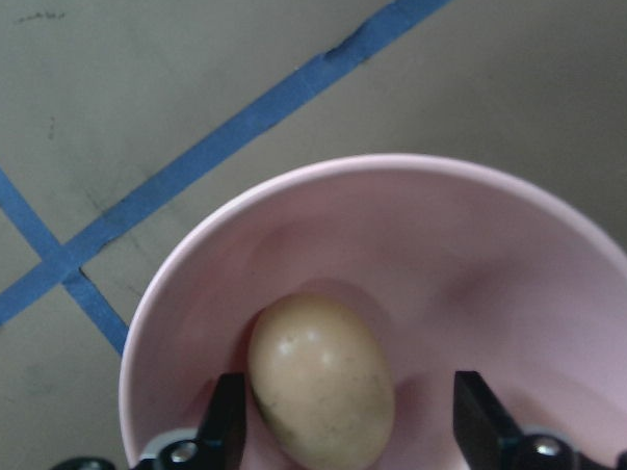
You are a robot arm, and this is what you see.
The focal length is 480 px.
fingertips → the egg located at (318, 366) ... 0.03 meters.
